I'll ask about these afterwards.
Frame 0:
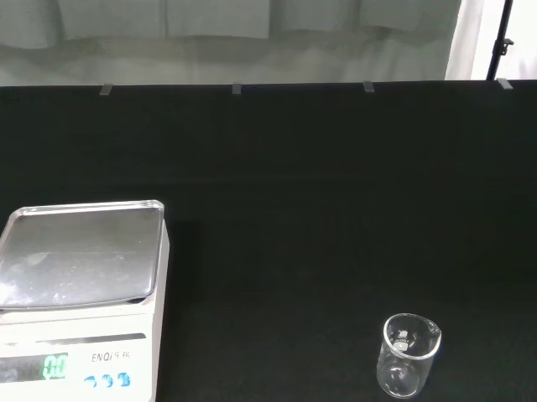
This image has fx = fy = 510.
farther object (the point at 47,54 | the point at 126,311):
The point at 47,54
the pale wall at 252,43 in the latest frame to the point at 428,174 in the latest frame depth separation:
37.4 centimetres
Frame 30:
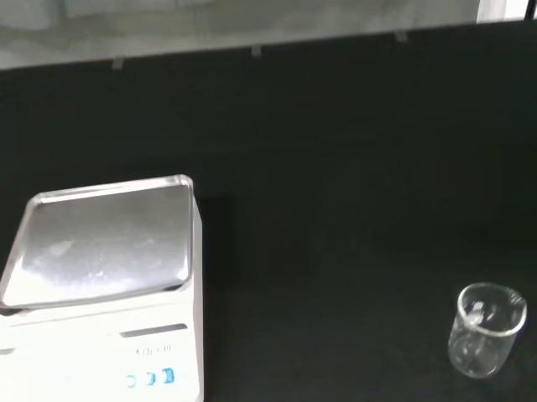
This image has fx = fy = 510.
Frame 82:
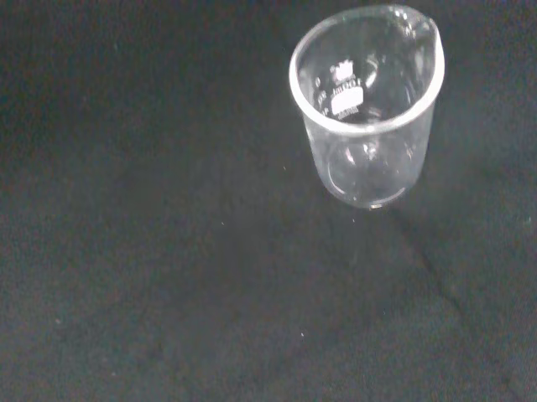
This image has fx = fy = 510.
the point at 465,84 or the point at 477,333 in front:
The point at 477,333
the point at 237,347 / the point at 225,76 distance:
14.9 centimetres
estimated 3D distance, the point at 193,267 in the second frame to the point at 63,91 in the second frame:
54.2 centimetres
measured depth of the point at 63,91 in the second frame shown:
89.6 centimetres
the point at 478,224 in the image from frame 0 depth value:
73.5 centimetres
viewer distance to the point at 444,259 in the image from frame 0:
68.3 centimetres
